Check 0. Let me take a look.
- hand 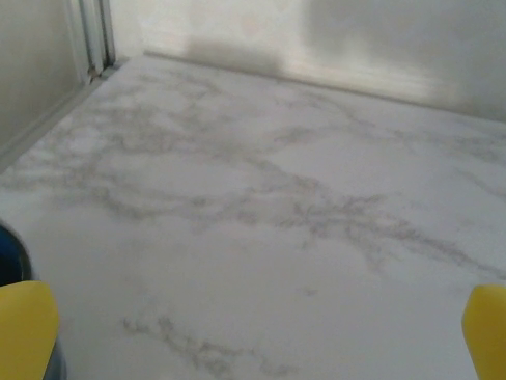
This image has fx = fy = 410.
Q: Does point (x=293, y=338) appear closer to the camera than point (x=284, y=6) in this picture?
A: Yes
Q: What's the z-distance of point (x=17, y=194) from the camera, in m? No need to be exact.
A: 0.29 meters
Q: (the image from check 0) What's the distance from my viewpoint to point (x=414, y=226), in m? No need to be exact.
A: 0.30 meters
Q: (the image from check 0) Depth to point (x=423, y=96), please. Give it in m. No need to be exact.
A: 0.45 meters
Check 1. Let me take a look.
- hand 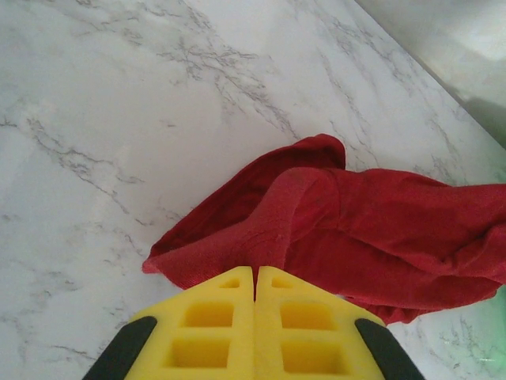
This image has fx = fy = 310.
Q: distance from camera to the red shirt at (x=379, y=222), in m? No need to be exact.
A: 0.30 meters
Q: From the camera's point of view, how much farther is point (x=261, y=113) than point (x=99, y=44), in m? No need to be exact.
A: 0.07 meters
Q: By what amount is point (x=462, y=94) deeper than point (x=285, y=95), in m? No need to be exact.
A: 0.19 meters
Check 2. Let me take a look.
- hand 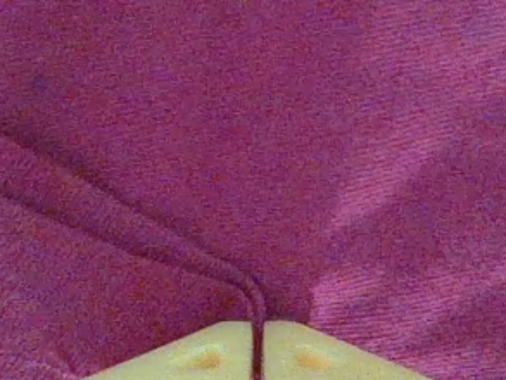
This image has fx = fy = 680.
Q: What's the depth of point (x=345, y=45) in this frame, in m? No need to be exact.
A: 0.09 meters
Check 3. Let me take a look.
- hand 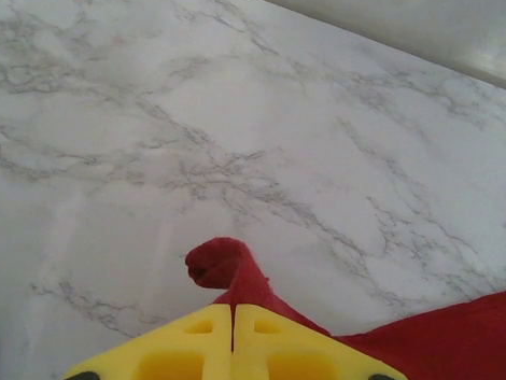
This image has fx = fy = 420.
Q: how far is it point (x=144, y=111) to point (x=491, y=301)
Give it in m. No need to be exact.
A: 0.36 meters
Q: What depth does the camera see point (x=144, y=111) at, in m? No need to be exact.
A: 0.36 meters
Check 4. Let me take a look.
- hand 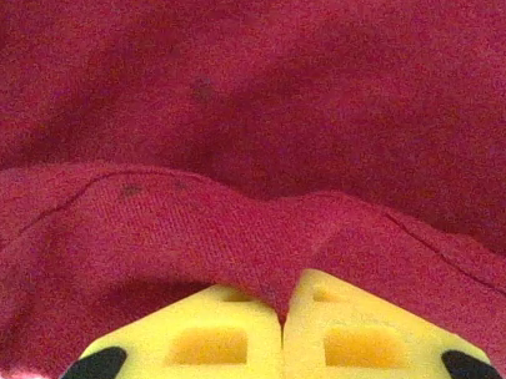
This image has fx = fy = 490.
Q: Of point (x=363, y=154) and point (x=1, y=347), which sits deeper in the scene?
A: Point (x=363, y=154)
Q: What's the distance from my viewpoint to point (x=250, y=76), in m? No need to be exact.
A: 0.16 meters
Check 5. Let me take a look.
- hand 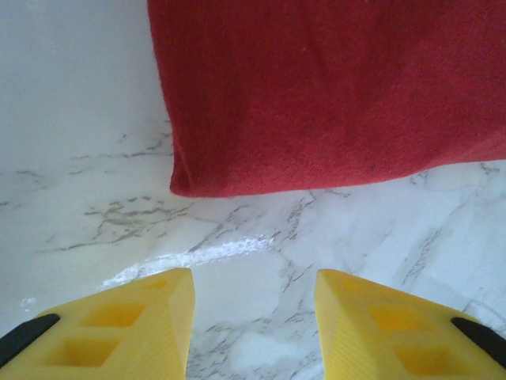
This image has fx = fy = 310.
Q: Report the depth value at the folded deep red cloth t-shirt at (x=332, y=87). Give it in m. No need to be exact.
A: 0.11 meters
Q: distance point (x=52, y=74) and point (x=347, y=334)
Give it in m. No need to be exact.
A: 0.09 meters
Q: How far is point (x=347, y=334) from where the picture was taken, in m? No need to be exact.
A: 0.07 meters
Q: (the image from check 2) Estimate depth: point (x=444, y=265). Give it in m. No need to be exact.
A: 0.09 meters
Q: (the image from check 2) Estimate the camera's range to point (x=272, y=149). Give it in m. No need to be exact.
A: 0.09 meters
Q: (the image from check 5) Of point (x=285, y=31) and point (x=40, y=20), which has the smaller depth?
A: Point (x=40, y=20)
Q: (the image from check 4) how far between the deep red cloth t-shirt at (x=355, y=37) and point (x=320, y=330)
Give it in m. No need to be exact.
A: 0.11 meters
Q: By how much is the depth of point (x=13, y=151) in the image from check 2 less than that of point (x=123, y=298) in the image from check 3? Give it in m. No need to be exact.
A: 0.22 meters
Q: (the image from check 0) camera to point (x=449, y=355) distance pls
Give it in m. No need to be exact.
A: 0.23 meters
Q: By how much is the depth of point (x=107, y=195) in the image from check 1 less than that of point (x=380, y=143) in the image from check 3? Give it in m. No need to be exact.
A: 0.21 meters
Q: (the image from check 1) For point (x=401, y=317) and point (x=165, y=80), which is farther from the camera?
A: Point (x=401, y=317)
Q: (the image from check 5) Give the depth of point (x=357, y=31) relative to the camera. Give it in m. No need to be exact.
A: 0.11 meters
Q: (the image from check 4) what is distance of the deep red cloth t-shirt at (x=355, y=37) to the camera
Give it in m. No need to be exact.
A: 0.15 meters
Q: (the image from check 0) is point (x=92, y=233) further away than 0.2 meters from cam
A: Yes
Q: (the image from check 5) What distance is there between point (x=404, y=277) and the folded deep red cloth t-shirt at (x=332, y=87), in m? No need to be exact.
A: 0.14 meters
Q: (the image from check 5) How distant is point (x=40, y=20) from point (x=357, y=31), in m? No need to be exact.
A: 0.10 meters
